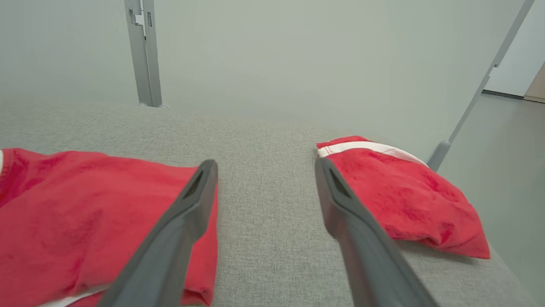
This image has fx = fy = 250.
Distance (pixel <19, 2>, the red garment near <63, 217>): 78.8 centimetres
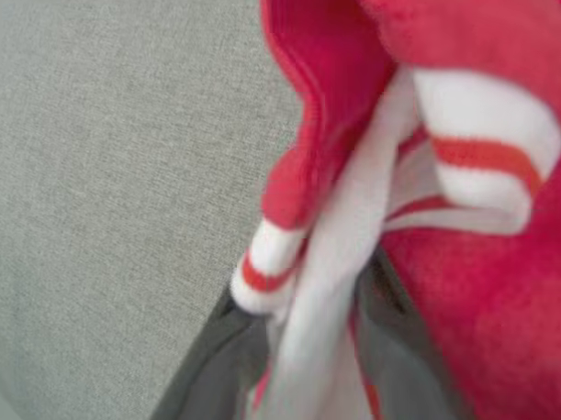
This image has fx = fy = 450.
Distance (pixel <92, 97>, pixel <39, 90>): 5.6 centimetres
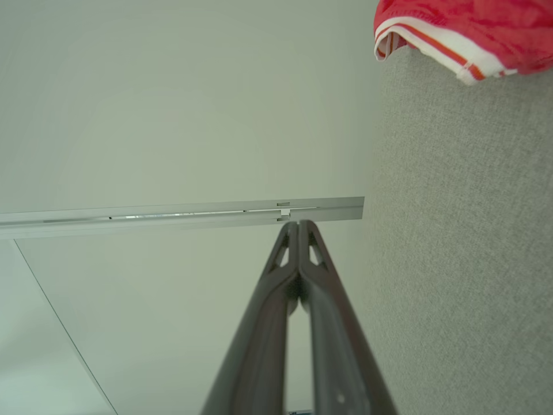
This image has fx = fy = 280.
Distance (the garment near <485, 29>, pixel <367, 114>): 54.3 centimetres
